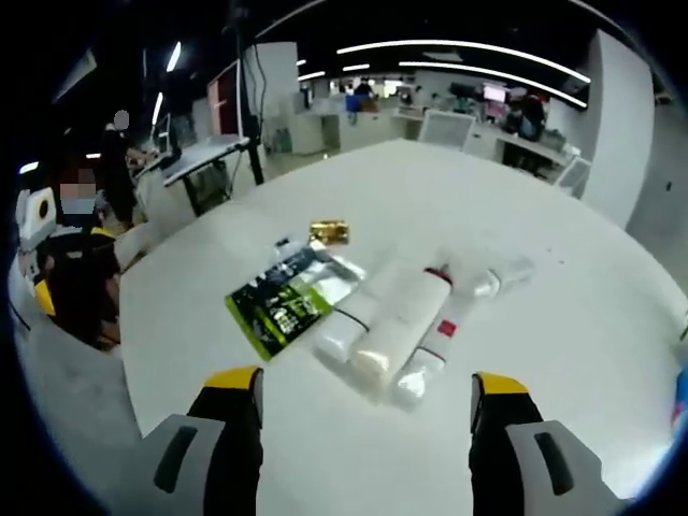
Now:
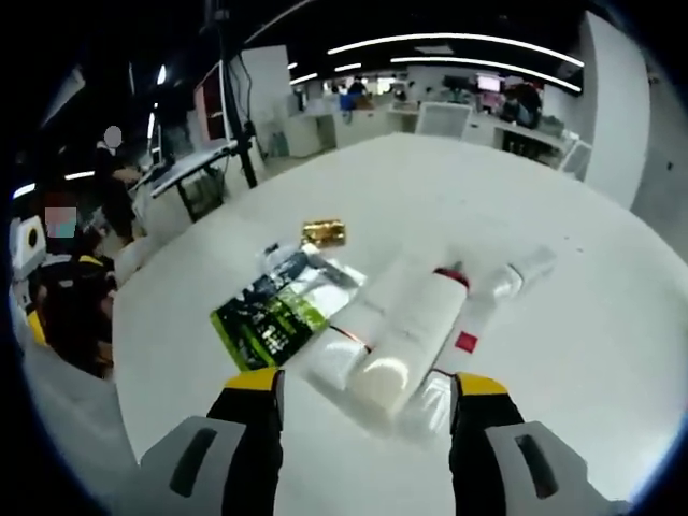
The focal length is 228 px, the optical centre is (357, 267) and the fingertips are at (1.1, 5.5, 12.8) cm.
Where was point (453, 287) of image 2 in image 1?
[438, 284]
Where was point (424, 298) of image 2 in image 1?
[412, 291]
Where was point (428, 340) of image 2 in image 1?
[415, 324]
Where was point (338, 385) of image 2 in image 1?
[340, 358]
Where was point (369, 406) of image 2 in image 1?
[366, 377]
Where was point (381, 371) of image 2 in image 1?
[376, 348]
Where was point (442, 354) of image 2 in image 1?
[427, 336]
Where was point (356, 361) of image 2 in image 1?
[356, 339]
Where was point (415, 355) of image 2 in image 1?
[404, 335]
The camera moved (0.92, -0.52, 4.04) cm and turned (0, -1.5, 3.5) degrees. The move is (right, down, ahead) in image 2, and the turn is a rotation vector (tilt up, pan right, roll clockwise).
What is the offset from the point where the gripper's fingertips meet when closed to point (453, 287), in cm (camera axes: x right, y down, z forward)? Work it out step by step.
In image 1: (438, 284)
Lens distortion: small
Without the rotation = (438, 284) rotated by (0, 1.5, -3.5) degrees = (446, 279)
Disparity in y = 279 - 287 = -8 px, too small to triangulate
Depth ≈ 17.8 cm
Right of the camera ≈ 8.0 cm
Down from the camera ≈ 1.6 cm
Offset = (right, down, depth) - fingertips = (8.0, 1.6, 17.8) - (1.1, 5.5, 12.8) = (6.9, -3.9, 5.0) cm
Between the fingers? no
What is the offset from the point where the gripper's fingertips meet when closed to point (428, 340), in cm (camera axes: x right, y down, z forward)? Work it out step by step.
In image 1: (415, 324)
Lens distortion: too large to triangulate
Depth ≈ 14.8 cm
Right of the camera ≈ 4.9 cm
Down from the camera ≈ 5.1 cm
Offset = (right, down, depth) - fingertips = (4.9, 5.1, 14.8) - (1.1, 5.5, 12.8) = (3.8, -0.4, 2.0) cm
Between the fingers? no
